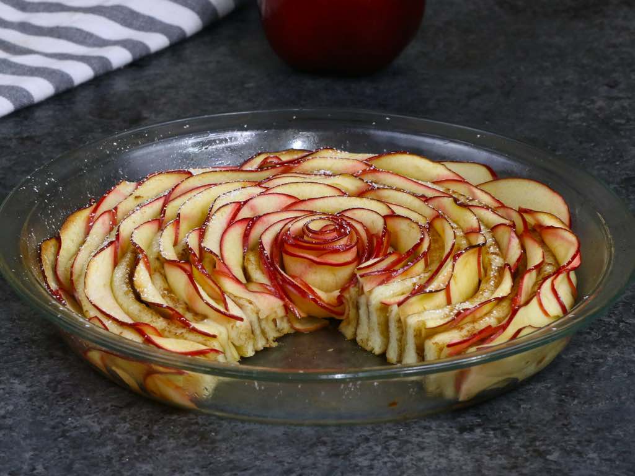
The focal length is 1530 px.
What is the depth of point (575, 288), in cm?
60.4
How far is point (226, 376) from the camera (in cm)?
51.9
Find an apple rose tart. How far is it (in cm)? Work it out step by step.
Location: (318, 255)
Edge pixels: (40, 255), (577, 251)
Size in pixels = √((577 - 40)² + (255 - 251)²) = 537 px
Real size ≈ 21.5 cm
Depth = focal length × real size / size in pixels = 1530 × 21.5 / 537 = 61.3 cm
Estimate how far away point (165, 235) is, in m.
0.62
